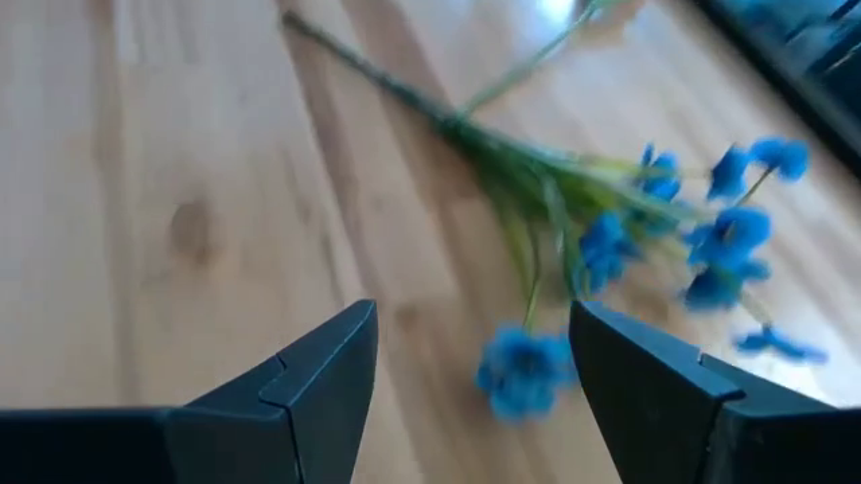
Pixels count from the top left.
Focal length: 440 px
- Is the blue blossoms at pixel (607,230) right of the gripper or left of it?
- right
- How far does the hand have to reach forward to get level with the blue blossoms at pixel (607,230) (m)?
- about 0.104 metres
